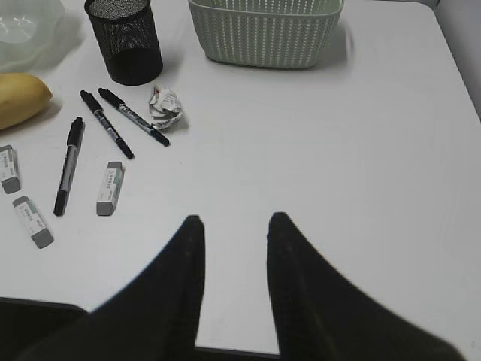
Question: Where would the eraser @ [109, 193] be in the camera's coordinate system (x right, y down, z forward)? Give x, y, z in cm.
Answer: -13.5, 2.7, 37.7

